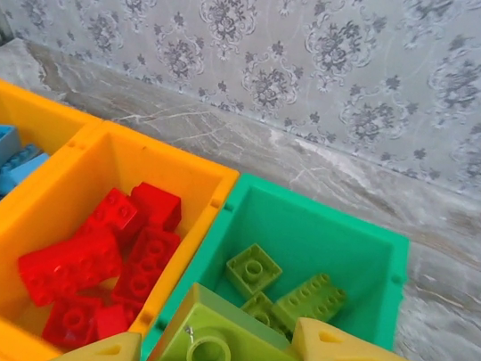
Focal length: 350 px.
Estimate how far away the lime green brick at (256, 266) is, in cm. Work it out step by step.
Actual size ≈ 3.6 cm
Edges: (235, 286), (268, 255)
Size in pixels = sqrt((268 - 235)^2 + (286 - 255)^2) = 45 px
Depth = focal length * actual size / size in pixels = 350 * 3.6 / 45 = 28.0 cm
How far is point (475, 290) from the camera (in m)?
0.29
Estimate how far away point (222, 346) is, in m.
0.07
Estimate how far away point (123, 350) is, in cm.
7.8
